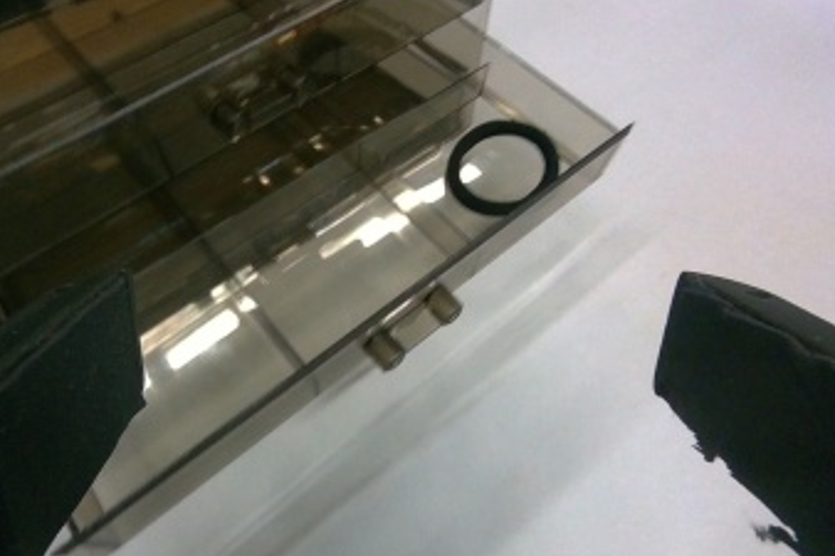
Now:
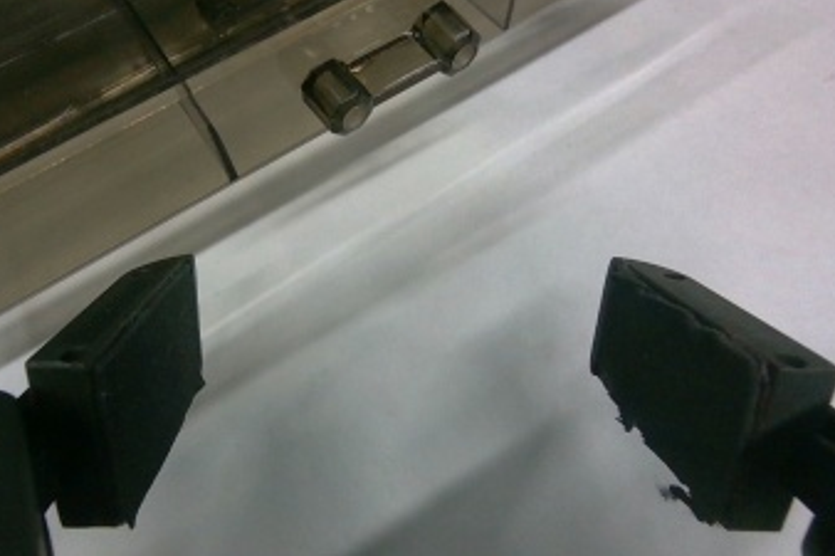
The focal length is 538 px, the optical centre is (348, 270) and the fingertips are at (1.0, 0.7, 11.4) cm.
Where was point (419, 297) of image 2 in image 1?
[426, 449]
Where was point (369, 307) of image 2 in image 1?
[392, 462]
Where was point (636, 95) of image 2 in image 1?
[550, 290]
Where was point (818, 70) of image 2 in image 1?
[656, 269]
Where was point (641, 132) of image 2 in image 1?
[555, 318]
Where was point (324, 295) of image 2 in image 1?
[361, 457]
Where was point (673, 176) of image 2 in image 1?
[577, 350]
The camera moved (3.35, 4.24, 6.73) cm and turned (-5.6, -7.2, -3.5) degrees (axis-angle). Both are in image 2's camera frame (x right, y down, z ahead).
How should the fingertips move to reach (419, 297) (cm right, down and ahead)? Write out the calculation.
In image 1: (426, 449)
Lens distortion: small
Without the rotation = (426, 449) rotated by (5.6, 7.2, 3.5) degrees = (484, 402)
Parallax in y = 402 - 297 = 105 px
Pixels from centre = 402 - 270 = 132 px
Depth = (focal length * move down - pixels from centre * move ahead) / parallax = (538 * 4.24 - 132 * 6.73) / 105 = (2281.12 - 888.36) / 105 = 1392.76 / 105 = 13.3 cm
Right of the camera = (x - centre x) * depth / focal length = (419 - 348) * 13.3 / 538 = 1.8 cm
Down from the camera = (y - centre y) * depth / focal length = (297 - 270) * 13.3 / 538 = 0.7 cm
Offset = (right, down, depth) - fingertips = (1.8, 0.7, 13.3) - (1.0, 0.7, 11.4) = (0.8, 0.0, 1.9) cm
Between the fingers? no
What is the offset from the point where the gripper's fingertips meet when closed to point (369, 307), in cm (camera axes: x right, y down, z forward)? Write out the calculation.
In image 1: (392, 462)
Lens distortion: small
Without the rotation = (392, 462) rotated by (5.6, 7.2, 3.5) degrees = (449, 411)
Parallax in y = 411 - 307 = 104 px
Pixels from centre = 411 - 270 = 141 px
Depth = (focal length * move down - pixels from centre * move ahead) / parallax = (538 * 4.24 - 141 * 6.73) / 104 = (2281.12 - 948.93) / 104 = 1332.19 / 104 = 12.8 cm
Right of the camera = (x - centre x) * depth / focal length = (369 - 348) * 12.8 / 538 = 0.5 cm
Down from the camera = (y - centre y) * depth / focal length = (307 - 270) * 12.8 / 538 = 0.9 cm
Offset = (right, down, depth) - fingertips = (0.5, 0.9, 12.8) - (1.0, 0.7, 11.4) = (-0.5, 0.2, 1.4) cm
Between the fingers? maybe
